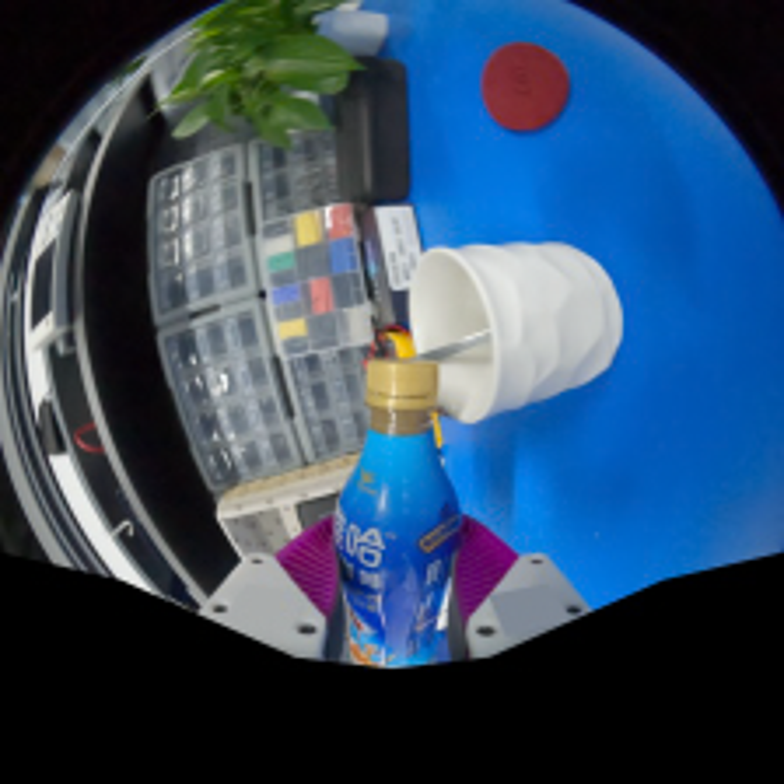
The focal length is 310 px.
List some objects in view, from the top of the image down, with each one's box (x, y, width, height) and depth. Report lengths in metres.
clear plastic organizer box: [248, 133, 126, 329], 0.356 m
clear plastic organizer box: [147, 144, 112, 182], 0.353 m
white ribbed cup: [410, 242, 213, 182], 0.113 m
clear plastic organizer box: [158, 301, 146, 193], 0.407 m

